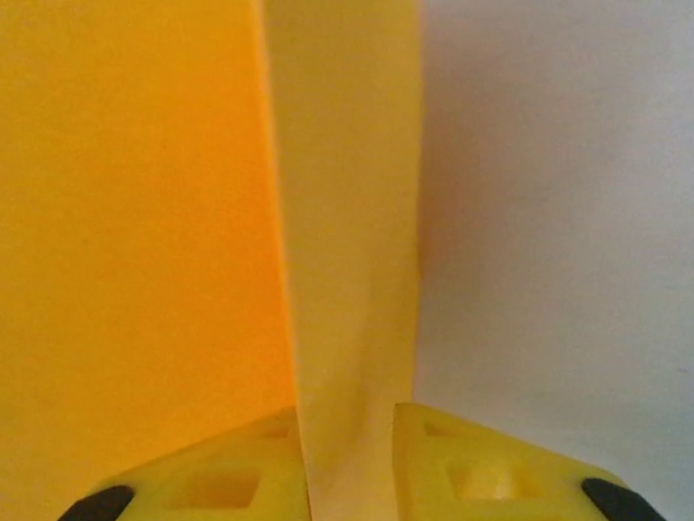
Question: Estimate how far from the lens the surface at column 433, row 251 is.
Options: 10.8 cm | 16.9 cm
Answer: 10.8 cm

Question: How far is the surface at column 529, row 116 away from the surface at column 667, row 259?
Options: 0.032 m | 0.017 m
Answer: 0.032 m

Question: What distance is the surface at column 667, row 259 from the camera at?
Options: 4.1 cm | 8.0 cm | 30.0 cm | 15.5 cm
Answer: 8.0 cm

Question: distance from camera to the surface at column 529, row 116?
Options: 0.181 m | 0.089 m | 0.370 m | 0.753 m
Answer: 0.089 m

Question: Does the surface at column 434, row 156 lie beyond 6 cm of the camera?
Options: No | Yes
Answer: Yes

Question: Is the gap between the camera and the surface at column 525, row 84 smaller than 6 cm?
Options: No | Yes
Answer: No

